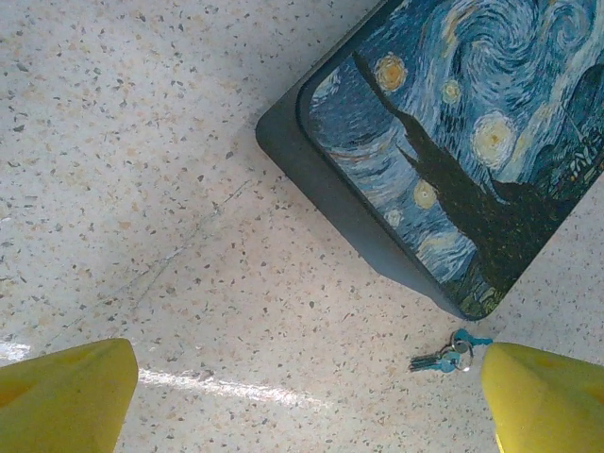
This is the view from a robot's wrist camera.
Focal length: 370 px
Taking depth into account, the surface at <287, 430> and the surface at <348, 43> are 212 millimetres apart.
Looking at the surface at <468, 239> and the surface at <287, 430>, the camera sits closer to the surface at <468, 239>.
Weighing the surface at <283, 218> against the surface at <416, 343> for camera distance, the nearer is the surface at <283, 218>.
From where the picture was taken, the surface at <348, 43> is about 125 millimetres away.
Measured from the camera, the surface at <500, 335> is 271 millimetres away.
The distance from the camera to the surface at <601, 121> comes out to 171 millimetres.
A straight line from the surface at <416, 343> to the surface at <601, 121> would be 162 millimetres long.
